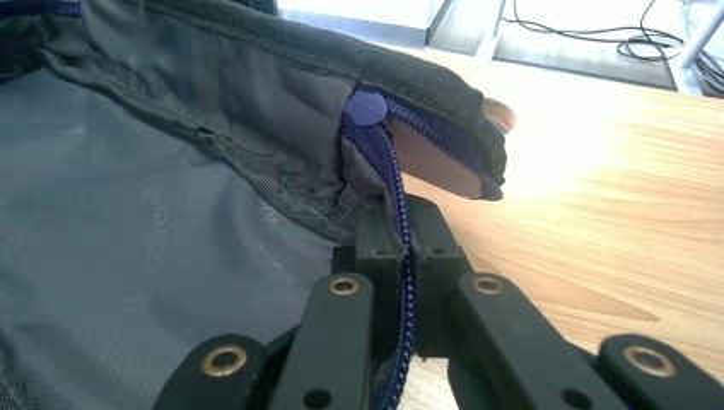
**Question:** the point at x=453, y=277 further than 4.6 inches from cam
**Answer:** No

**Question:** the point at x=448, y=330 further than 1 inch from cam
**Answer:** Yes

**Question:** the point at x=704, y=60 further than 30 inches from cam
**Answer:** Yes

**Question:** the point at x=682, y=180 further than 5.3 inches from cam
**Answer:** Yes

**Question:** the point at x=593, y=120 further than 6 inches from cam
**Answer:** Yes

**Question:** the point at x=379, y=28 further than 30 inches from cam
**Answer:** Yes

**Question:** In this image, is the point at x=666, y=195 over 20 inches away from the camera?
**Answer:** No

**Question:** how far is it the point at x=453, y=277 to the point at x=682, y=180
[inches] Round it.
**Answer:** ~10 inches

